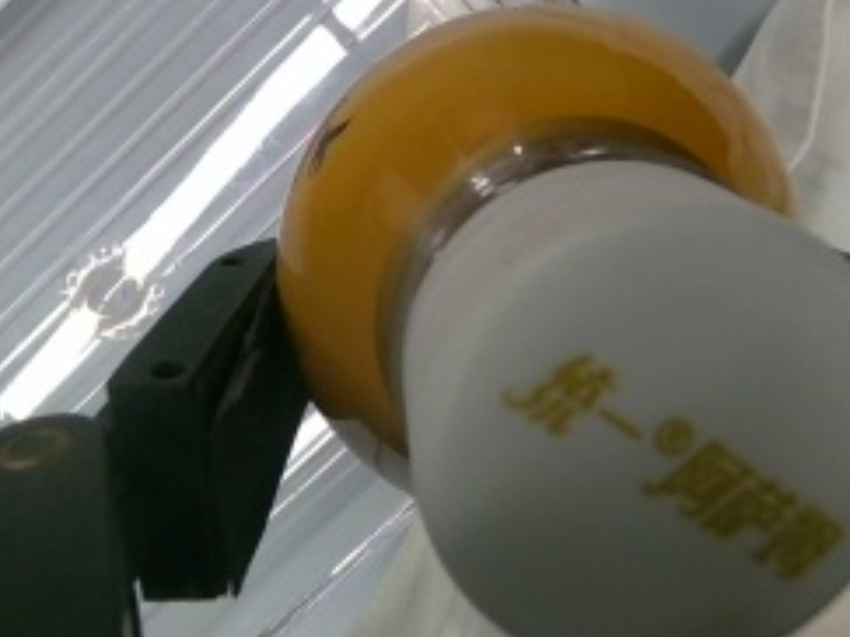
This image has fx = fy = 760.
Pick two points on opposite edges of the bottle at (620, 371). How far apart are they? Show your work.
Real size ≈ 6.4 cm
Edge pixels: (386, 59), (804, 616)
Size in pixels = √((804 − 386)² + (616 − 59)²) = 696 px
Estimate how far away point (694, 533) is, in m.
0.06
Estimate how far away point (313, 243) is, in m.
0.08
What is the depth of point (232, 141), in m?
0.21
